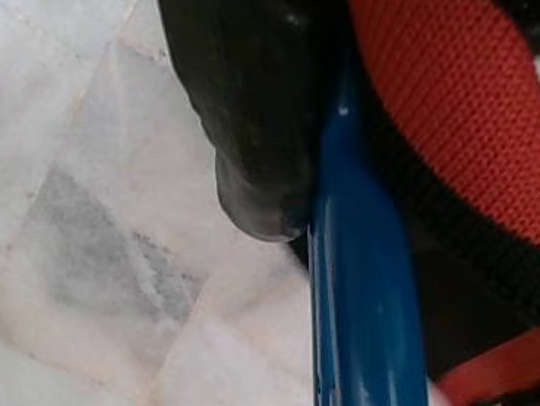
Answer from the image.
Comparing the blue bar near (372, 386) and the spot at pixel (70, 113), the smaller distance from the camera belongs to the blue bar near (372, 386).
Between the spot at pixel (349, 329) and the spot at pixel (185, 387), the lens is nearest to the spot at pixel (349, 329).
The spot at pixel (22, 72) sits 77.9 cm from the camera.
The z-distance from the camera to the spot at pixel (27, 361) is 81.4 cm.
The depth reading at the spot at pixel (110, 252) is 79.4 cm.
